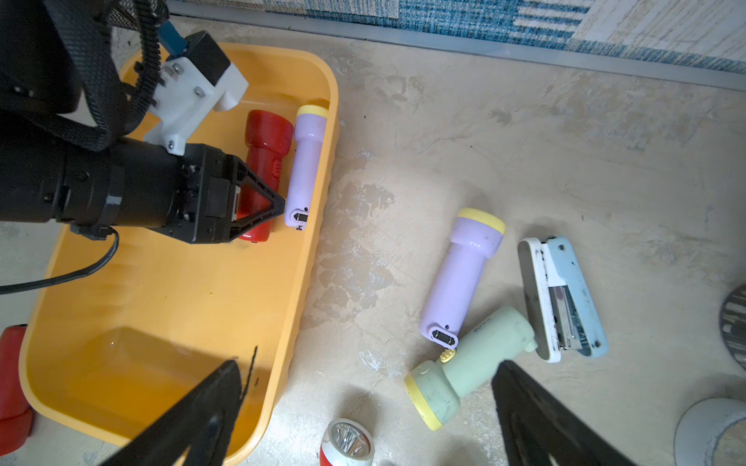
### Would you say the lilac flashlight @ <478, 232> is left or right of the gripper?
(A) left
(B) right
B

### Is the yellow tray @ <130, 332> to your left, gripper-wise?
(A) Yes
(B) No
A

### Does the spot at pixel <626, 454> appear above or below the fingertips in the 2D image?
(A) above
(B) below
B

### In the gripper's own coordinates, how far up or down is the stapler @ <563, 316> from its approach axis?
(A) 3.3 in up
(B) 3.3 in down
B

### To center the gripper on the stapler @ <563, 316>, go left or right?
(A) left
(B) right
B

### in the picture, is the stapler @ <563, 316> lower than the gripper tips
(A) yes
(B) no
B

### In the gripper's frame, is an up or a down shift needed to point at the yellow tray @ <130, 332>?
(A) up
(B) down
B

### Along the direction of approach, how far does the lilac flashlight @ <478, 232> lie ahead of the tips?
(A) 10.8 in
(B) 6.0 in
B

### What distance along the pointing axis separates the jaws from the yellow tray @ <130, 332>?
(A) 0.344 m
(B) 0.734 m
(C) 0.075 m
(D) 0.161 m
D

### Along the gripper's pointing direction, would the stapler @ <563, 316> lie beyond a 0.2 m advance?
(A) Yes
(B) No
B

